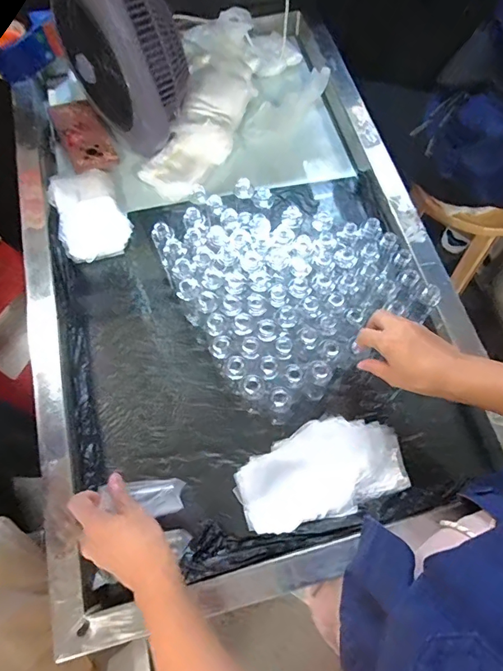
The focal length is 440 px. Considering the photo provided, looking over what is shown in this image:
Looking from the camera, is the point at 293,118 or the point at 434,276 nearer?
the point at 434,276

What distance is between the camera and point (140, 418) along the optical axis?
0.619 m

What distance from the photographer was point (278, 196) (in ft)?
2.503

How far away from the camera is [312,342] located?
562 mm

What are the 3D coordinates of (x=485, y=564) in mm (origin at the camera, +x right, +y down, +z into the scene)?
(144, 141, 261)

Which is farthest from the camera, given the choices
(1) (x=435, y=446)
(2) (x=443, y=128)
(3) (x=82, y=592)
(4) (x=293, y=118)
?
(4) (x=293, y=118)

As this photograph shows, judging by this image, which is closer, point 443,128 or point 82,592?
point 82,592

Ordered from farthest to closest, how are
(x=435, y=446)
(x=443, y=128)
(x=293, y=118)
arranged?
(x=293, y=118)
(x=443, y=128)
(x=435, y=446)

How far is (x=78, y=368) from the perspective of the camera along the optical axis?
629mm

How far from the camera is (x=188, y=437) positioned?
0.614 meters

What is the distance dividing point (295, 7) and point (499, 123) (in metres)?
0.499

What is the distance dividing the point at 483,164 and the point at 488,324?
74.7 cm

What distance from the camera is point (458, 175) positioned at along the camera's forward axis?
2.345 feet

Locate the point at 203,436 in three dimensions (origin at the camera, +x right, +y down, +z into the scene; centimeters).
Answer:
(-6.7, 14.2, 61.5)

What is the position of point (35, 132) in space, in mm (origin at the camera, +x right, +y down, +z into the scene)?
(-382, -358, 797)

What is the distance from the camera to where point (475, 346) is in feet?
1.959

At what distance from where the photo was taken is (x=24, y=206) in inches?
26.69

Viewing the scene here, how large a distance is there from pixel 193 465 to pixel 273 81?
73.7 cm

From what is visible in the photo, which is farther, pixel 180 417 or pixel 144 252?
pixel 144 252

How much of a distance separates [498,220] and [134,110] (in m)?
0.636

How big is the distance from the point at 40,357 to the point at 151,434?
0.609 ft

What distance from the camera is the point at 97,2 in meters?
0.598

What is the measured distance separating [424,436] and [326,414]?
0.139 m
